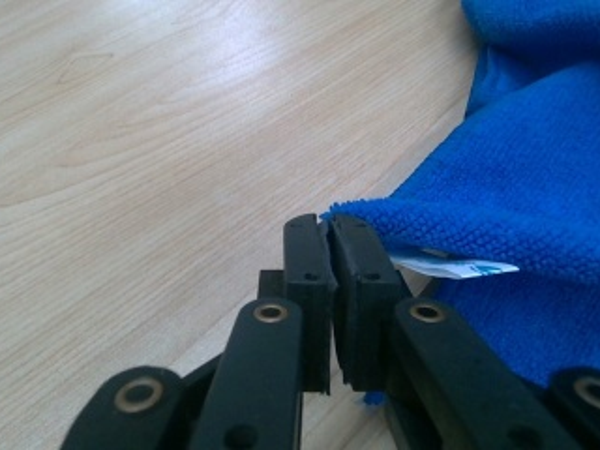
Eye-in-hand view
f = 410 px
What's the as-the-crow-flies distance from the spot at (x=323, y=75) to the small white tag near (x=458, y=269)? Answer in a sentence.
The distance of the spot at (x=323, y=75) from the small white tag near (x=458, y=269) is about 13.1 cm.

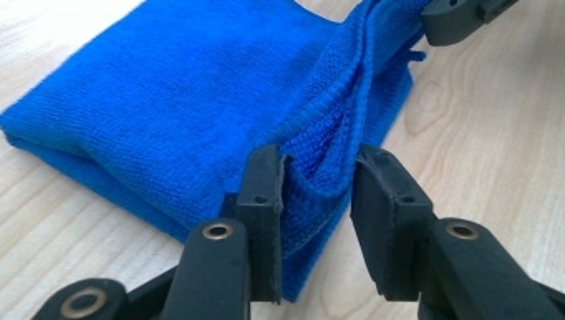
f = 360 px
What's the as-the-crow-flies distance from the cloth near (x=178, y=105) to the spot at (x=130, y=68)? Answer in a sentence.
The distance of the cloth near (x=178, y=105) from the spot at (x=130, y=68) is about 2.7 cm.

